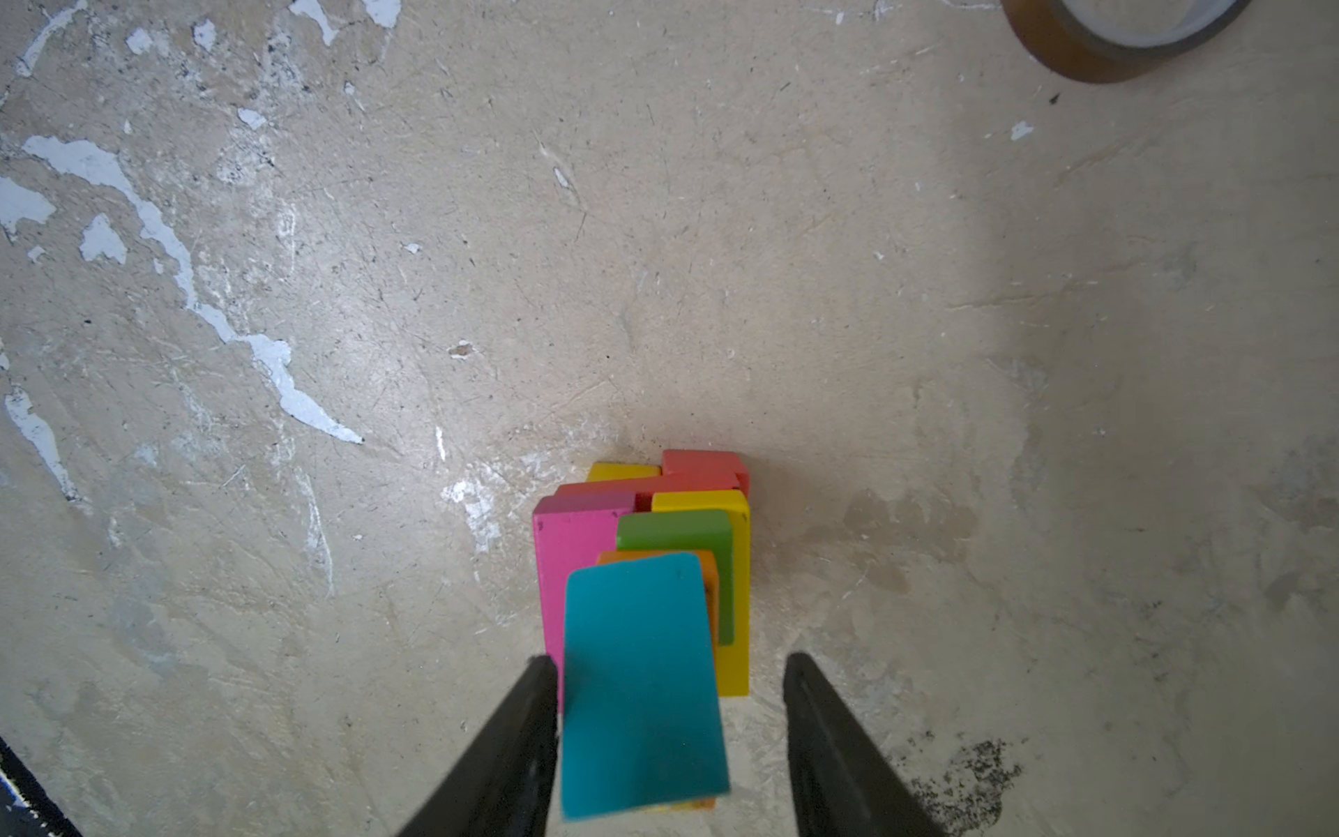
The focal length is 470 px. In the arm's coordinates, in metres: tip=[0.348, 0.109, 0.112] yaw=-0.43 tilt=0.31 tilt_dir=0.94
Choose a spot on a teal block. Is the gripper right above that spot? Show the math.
Teal block: pixel (644, 739)
Where the gripper would land: (663, 685)
Gap right in the image ≈ -0.004 m
Gap up in the image ≈ -0.001 m
Image right, in the arm's axes = (cos(yaw), sin(yaw)) = (cos(-0.43), sin(-0.43)) = (0.909, -0.417)
Image up, in the arm's axes = (-sin(yaw), cos(yaw)) = (0.417, 0.909)
Move = gap right × image right + gap up × image up = -0.004 × (0.909, -0.417) + (-0.001) × (0.417, 0.909) = (-0.004, 0.001) m
Target = tip + move = (0.348, 0.109) + (-0.004, 0.001) = (0.344, 0.110) m
Distance to move = √((-0.004)² + 0.001²) = 0.004 m
Lined up (within 0.02 m)? 0.004 < 0.02, so yes
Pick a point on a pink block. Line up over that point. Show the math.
Pink block: pixel (574, 521)
Where the gripper would land: (663, 685)
Gap right in the image ≈ -0.022 m
Gap up in the image ≈ 0.016 m
Image right, in the arm's axes = (cos(yaw), sin(yaw)) = (cos(-0.43), sin(-0.43)) = (0.909, -0.417)
Image up, in the arm's axes = (-sin(yaw), cos(yaw)) = (0.417, 0.909)
Move = gap right × image right + gap up × image up = -0.022 × (0.909, -0.417) + 0.016 × (0.417, 0.909) = (-0.013, 0.024) m
Target = tip + move = (0.348, 0.109) + (-0.013, 0.024) = (0.335, 0.133) m
Distance to move = √((-0.013)² + 0.024²) = 0.027 m
Lined up already (within 0.02 m)? 0.027 ≥ 0.02, so no
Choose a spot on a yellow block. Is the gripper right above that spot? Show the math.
Yellow block: pixel (676, 501)
Where the gripper would land: (663, 685)
Gap right in the image ≈ 0.007 m
Gap up in the image ≈ 0.020 m
Image right, in the arm's axes = (cos(yaw), sin(yaw)) = (cos(-0.43), sin(-0.43)) = (0.909, -0.417)
Image up, in the arm's axes = (-sin(yaw), cos(yaw)) = (0.417, 0.909)
Move = gap right × image right + gap up × image up = 0.007 × (0.909, -0.417) + 0.020 × (0.417, 0.909) = (0.015, 0.015) m
Target = tip + move = (0.348, 0.109) + (0.015, 0.015) = (0.363, 0.124) m
Distance to move = √(0.015² + 0.015²) = 0.021 m
Lined up (within 0.02 m)? 0.021 ≥ 0.02, so no
